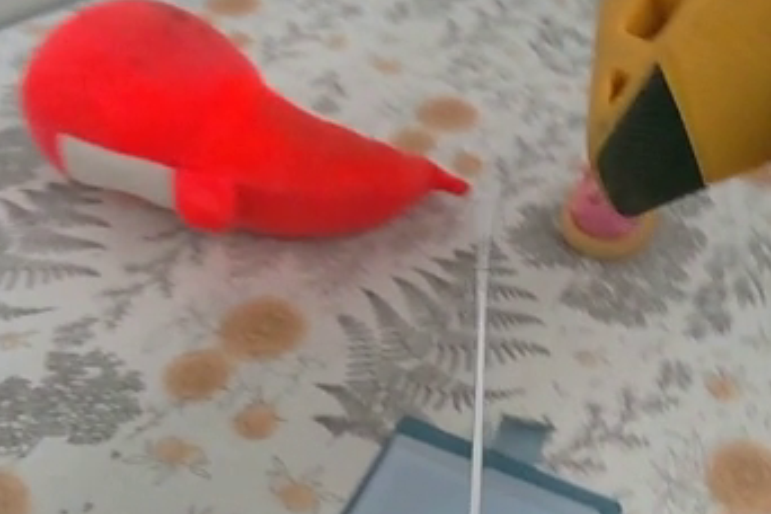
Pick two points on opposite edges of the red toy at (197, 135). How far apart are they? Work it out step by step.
True size ≈ 17.6 cm
Opposite edges: (45, 41), (351, 231)
Size in pixels = √((351 - 45)² + (231 - 41)²) = 360 px
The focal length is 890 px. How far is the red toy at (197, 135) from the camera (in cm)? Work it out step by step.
Distance = focal length · true size / size in pixels = 890 · 17.6 / 360 = 43.5 cm
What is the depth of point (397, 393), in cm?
41.2
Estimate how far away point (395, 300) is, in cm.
45.4
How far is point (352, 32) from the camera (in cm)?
63.9
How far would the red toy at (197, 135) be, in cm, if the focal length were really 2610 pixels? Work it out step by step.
Distance = focal length · true size / size in pixels = 2610 · 17.6 / 360 = 127.6 cm
